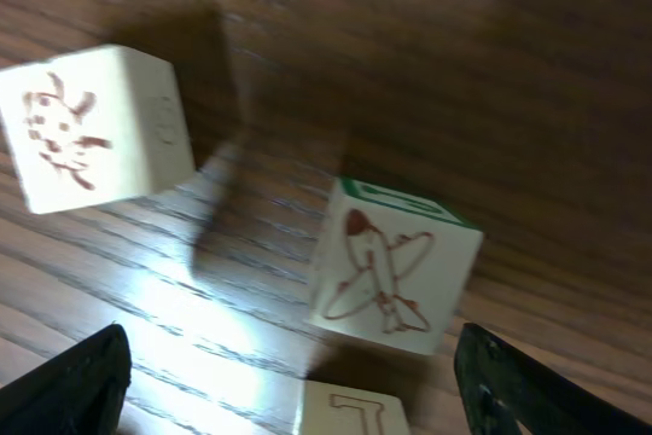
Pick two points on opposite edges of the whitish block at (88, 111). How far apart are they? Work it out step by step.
Real size ≈ 3.0 cm
Endpoints: (75, 52), (110, 201)
Size in the image = √((110 - 75)² + (201 - 52)²) = 153 px
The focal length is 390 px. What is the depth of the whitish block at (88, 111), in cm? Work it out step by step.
Distance from the camera = focal length × real size / size in the image = 390 × 3.0 / 153 = 7.6 cm
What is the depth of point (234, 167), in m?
0.110
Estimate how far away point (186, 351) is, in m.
0.125
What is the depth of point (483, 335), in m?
0.085
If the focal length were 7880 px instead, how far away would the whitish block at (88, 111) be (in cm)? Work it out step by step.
Distance from the camera = focal length × real size / size in the image = 7880 × 3.0 / 153 = 154.5 cm
